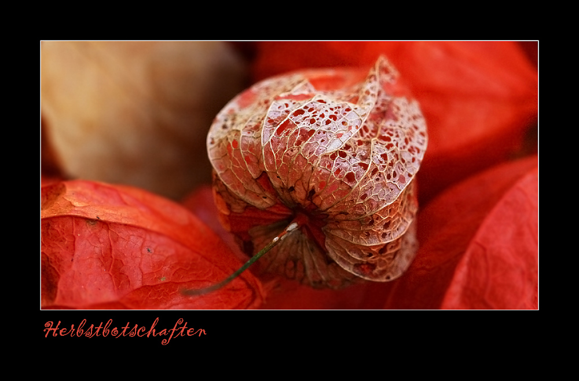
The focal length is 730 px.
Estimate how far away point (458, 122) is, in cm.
16.0
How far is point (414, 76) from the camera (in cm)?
16.3
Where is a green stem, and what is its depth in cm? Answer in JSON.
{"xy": [247, 263], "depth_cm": 13.6}
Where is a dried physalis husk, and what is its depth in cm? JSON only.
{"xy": [322, 173], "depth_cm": 12.8}
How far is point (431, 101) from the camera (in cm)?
16.1
